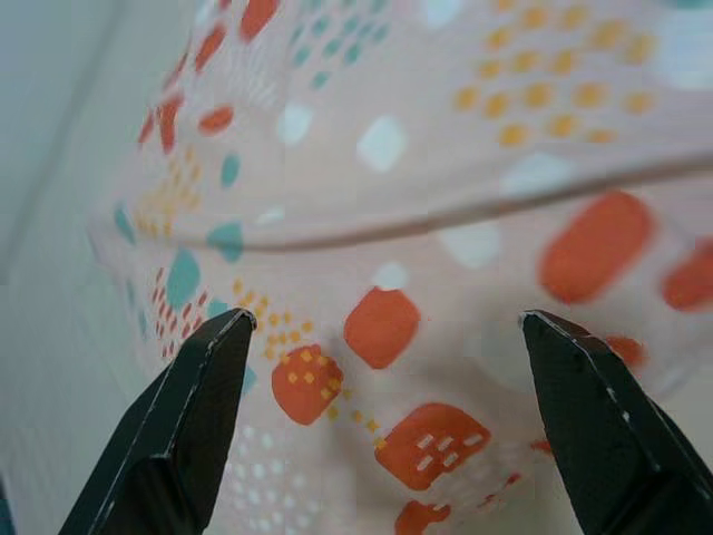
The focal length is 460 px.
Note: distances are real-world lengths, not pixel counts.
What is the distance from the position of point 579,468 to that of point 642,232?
63 mm

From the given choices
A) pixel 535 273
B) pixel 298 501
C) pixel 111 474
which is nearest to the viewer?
pixel 111 474

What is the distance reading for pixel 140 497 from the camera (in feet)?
0.215

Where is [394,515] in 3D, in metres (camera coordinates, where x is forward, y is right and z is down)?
(0.153, 0.012, 0.084)

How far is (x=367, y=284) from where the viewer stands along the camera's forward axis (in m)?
0.159

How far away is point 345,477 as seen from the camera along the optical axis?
6.23 inches

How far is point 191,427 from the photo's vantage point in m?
0.074

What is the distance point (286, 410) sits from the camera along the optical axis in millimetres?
169

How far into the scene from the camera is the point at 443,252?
14.5 cm

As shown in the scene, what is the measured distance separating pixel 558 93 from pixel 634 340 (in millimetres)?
70

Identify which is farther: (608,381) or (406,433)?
(406,433)

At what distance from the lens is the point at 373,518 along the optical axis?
0.512 feet

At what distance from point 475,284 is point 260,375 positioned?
0.091m

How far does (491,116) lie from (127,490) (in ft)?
0.416

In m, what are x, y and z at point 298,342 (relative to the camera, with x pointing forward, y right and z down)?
(0.169, -0.023, 0.028)

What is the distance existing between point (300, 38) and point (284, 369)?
133 mm

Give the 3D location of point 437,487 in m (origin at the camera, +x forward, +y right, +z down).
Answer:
(0.145, 0.025, 0.071)

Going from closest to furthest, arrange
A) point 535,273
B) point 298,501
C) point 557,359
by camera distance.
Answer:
1. point 557,359
2. point 535,273
3. point 298,501

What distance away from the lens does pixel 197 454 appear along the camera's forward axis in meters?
0.076

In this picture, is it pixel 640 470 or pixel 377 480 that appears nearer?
pixel 640 470

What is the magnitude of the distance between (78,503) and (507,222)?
11.6 centimetres

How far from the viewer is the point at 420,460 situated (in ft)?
0.475
